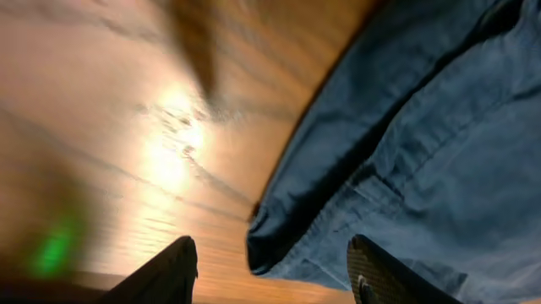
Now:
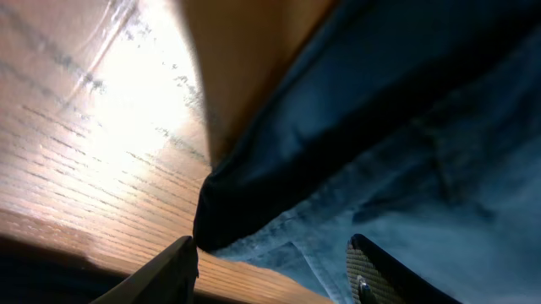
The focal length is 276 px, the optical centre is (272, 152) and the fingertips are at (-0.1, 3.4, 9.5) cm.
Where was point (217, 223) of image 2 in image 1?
[260, 256]
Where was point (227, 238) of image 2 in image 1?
[267, 266]
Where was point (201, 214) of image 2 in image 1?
[250, 254]
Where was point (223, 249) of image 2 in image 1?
[266, 273]
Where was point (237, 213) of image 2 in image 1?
[270, 247]
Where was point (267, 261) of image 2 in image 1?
[295, 275]
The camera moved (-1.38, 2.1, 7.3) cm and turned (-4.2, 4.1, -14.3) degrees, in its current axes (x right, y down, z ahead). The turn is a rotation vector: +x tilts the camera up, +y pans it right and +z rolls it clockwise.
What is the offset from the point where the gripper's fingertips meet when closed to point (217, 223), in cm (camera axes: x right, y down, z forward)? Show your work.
In image 1: (260, 256)
Lens distortion: small
With the camera's turn undone = (260, 256) rotated by (4.2, -4.1, 14.3) degrees = (218, 226)
Disparity in y = 226 - 223 = 3 px, too small to triangulate
Estimated depth ≈ 10.8 cm
Right of the camera = (x - centre x) · depth / focal length = (217 - 272) · 10.8 / 276 = -2.2 cm
Down from the camera = (y - centre y) · depth / focal length = (223 - 152) · 10.8 / 276 = 2.8 cm
From the fingertips = (right, down, depth) - fingertips = (-2.2, 2.8, 10.8) - (-0.1, 3.4, 9.5) = (-2.1, -0.6, 1.3) cm
Between the fingers? maybe
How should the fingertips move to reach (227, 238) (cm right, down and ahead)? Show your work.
In image 1: (267, 266)
Lens distortion: small
With the camera's turn undone = (267, 266) rotated by (4.2, -4.1, 14.3) degrees = (223, 237)
Disparity in x = 223 - 227 = -4 px, too small to triangulate
Estimated depth ≈ 10.8 cm
Right of the camera = (x - centre x) · depth / focal length = (227 - 272) · 10.8 / 276 = -1.8 cm
Down from the camera = (y - centre y) · depth / focal length = (238 - 152) · 10.8 / 276 = 3.4 cm
From the fingertips = (right, down, depth) - fingertips = (-1.8, 3.4, 10.8) - (-0.1, 3.4, 9.5) = (-1.7, 0.0, 1.3) cm
Between the fingers? maybe
